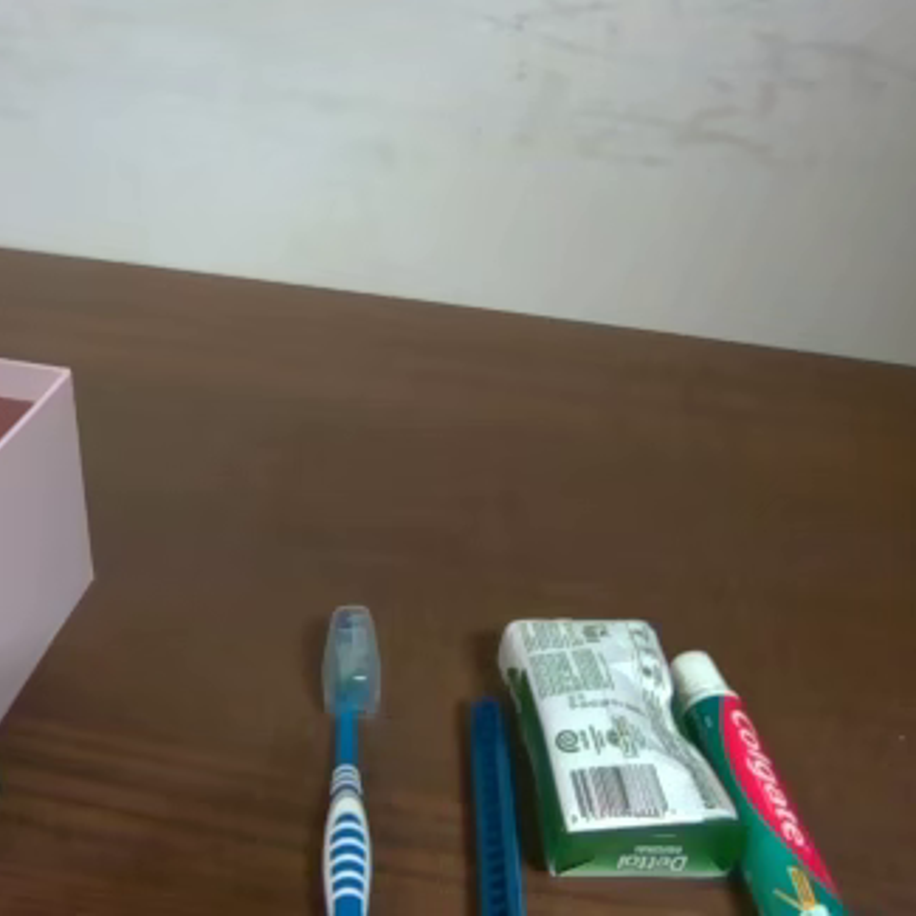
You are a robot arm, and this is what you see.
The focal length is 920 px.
- Which side of the toothpaste tube at (784, 869) would I tap, right or left as seen in the image, to move it farther from the toothbrush at (353, 660)?
a. right
b. left
- b. left
- Suppose a robot drags the toothpaste tube at (784, 869) a little to the right. Relative to the image, is that toward the centre or away from the centre?
a. away from the centre
b. toward the centre
- a. away from the centre
